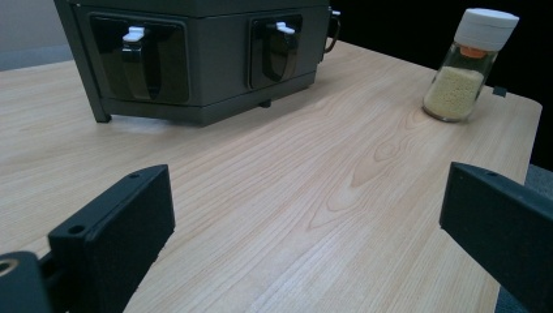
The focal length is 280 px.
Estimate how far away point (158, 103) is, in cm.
35.9
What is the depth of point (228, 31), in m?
0.336
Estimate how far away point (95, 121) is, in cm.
37.4
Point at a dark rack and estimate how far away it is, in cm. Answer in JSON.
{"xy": [196, 59], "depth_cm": 32.1}
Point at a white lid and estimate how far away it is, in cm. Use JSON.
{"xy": [485, 29], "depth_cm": 37.9}
